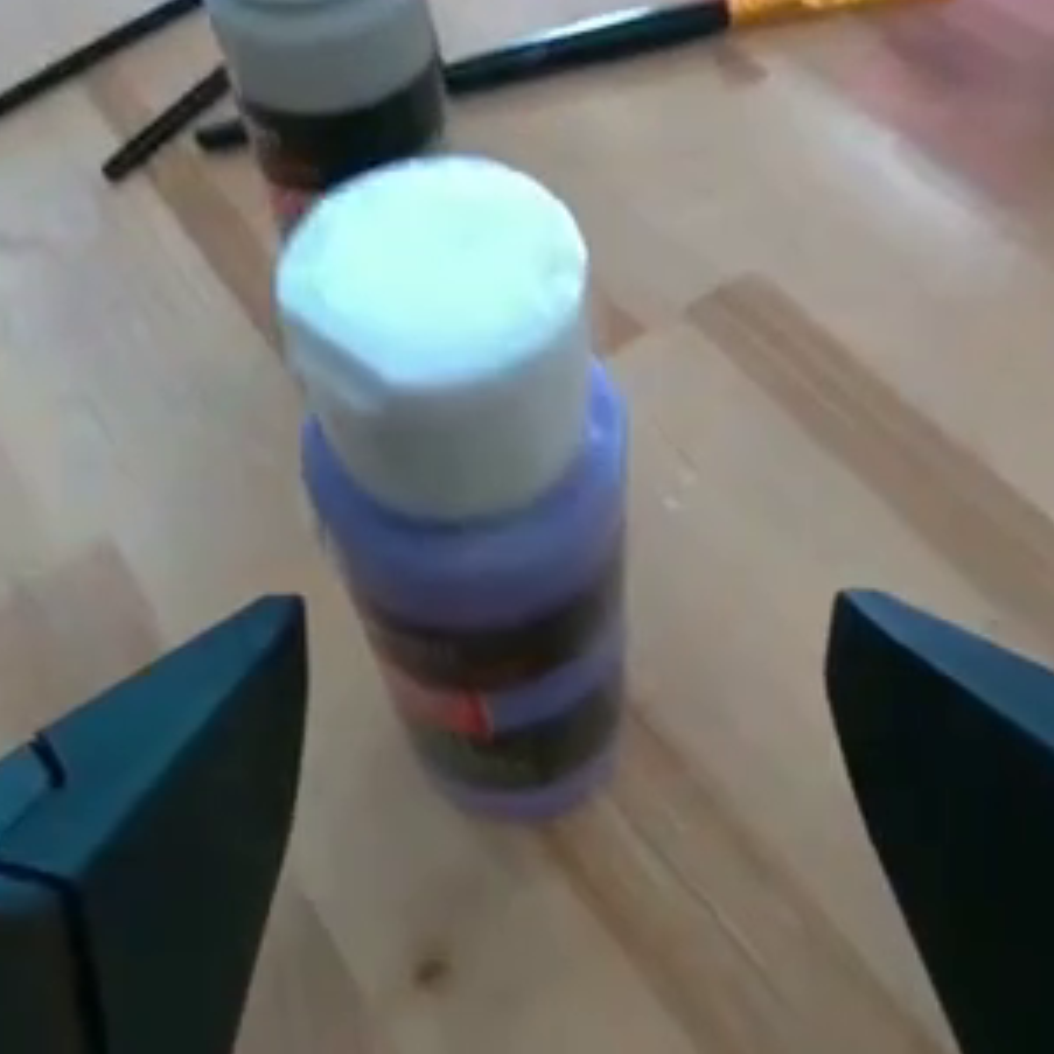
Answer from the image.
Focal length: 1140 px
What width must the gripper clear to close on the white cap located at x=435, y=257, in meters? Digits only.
0.025
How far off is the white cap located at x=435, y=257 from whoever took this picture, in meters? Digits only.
0.095
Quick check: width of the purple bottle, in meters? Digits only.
0.031
